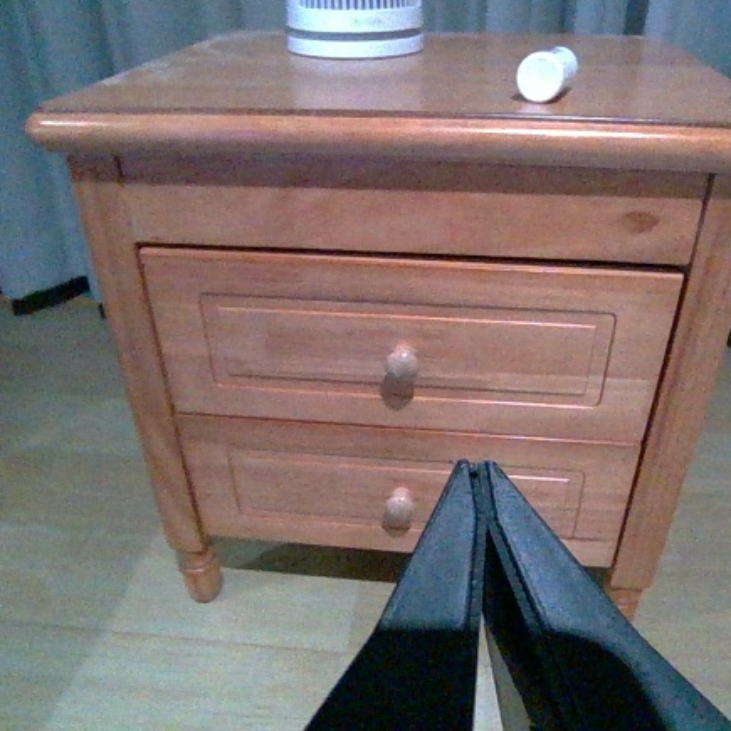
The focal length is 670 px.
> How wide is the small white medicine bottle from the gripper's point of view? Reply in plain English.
Approximately 3.0 centimeters.
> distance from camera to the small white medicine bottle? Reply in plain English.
About 42.6 centimeters.
